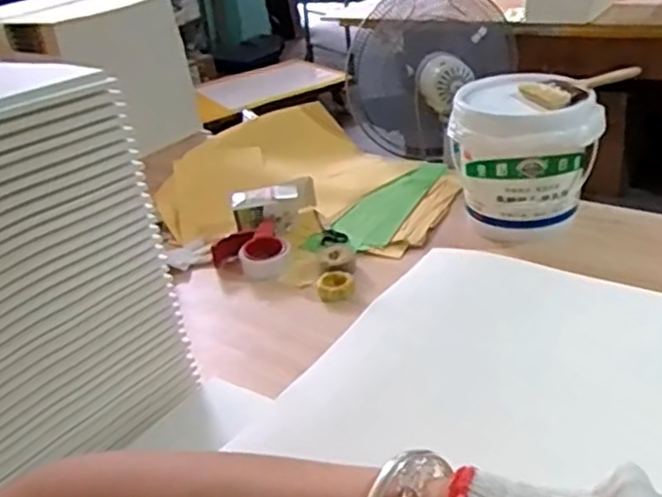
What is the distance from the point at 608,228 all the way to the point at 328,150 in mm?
665

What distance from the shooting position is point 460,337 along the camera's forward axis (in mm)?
461

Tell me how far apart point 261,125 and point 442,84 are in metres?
0.422

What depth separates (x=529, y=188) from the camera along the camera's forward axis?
1.233m

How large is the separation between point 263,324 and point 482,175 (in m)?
0.471

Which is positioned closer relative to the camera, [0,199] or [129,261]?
[0,199]

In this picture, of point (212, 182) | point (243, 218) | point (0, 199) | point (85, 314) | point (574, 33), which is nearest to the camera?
point (0, 199)

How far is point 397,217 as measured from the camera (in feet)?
4.640

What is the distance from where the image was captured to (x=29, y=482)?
0.294 metres

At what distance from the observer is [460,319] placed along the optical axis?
0.464m

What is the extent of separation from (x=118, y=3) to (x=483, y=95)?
1.064 m

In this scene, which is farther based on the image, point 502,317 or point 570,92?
point 570,92

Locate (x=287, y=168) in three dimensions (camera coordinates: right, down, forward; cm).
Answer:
(-10.1, -18.9, 164.6)

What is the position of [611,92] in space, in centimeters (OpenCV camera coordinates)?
(106.4, -59.2, 265.7)

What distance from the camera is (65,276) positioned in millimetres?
808

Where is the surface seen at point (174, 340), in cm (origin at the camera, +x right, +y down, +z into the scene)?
(-21.0, 12.3, 93.7)

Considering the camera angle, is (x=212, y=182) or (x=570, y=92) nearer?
(x=570, y=92)

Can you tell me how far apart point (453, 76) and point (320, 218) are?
0.426m

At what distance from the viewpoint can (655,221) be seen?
1287 millimetres

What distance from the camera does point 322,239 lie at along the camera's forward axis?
4.460 ft

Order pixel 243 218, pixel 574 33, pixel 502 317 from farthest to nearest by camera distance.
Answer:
pixel 574 33 → pixel 243 218 → pixel 502 317

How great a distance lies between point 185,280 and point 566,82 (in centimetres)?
77.6

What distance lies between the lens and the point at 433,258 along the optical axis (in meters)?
0.487
